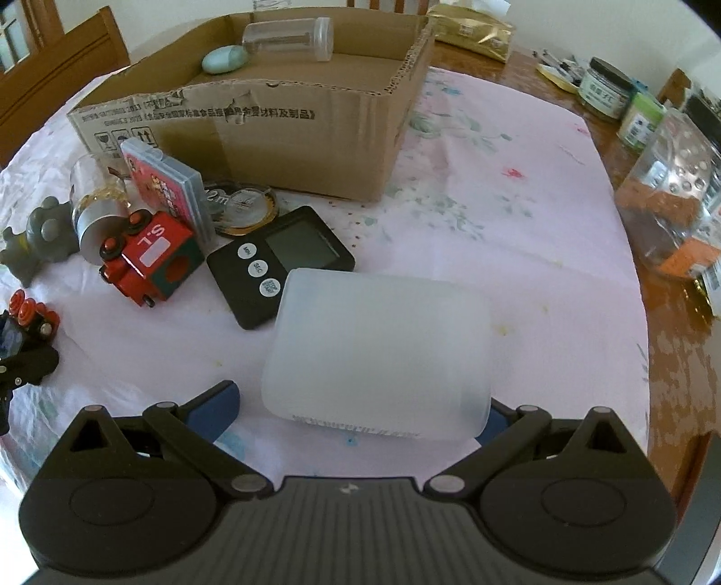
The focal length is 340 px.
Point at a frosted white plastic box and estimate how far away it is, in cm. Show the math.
Position in the image: (379, 350)
Opposite edges: (371, 433), (388, 275)
Apparent span = √((388 − 371)² + (433 − 275)²) = 159 px
Real span ≈ 6.0 cm
Depth = focal length × real span ÷ apparent span = 340 × 6.0 ÷ 159 = 12.8 cm
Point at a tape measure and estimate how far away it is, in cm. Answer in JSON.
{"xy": [244, 204], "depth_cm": 18.8}
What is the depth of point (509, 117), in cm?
26.8
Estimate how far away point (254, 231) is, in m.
0.181
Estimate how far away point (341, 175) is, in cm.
17.6
